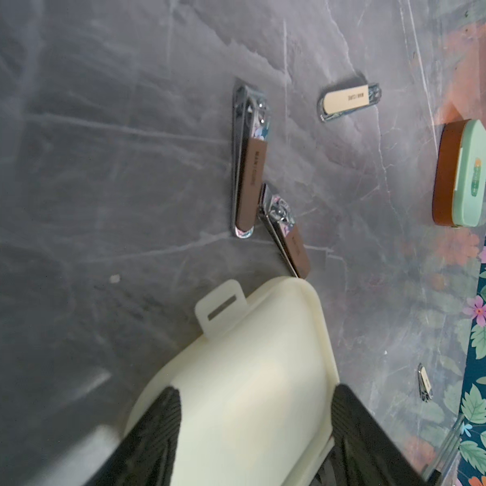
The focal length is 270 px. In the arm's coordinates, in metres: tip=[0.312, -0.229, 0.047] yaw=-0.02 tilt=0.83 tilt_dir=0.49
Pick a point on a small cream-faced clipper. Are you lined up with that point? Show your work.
Small cream-faced clipper: pixel (427, 394)
Going straight down, the gripper lands at: (208, 362)
Gap right in the picture ≈ 0.326 m
Gap up in the picture ≈ -0.159 m
Picture right, in the arm's axes = (cos(yaw), sin(yaw)) = (cos(-0.02), sin(-0.02)) = (1.000, -0.020)
Picture up, in the arm's axes = (-sin(yaw), cos(yaw)) = (0.020, 1.000)
Move = gap right × picture right + gap up × picture up = 0.326 × (1.000, -0.020) + (-0.159) × (0.020, 1.000) = (0.323, -0.166) m
Target = tip + move = (0.312, -0.229) + (0.323, -0.166) = (0.635, -0.395) m
Distance to move = √(0.323² + (-0.166)²) = 0.363 m
Lined up (within 0.02 m)? 0.363 ≥ 0.02, so no
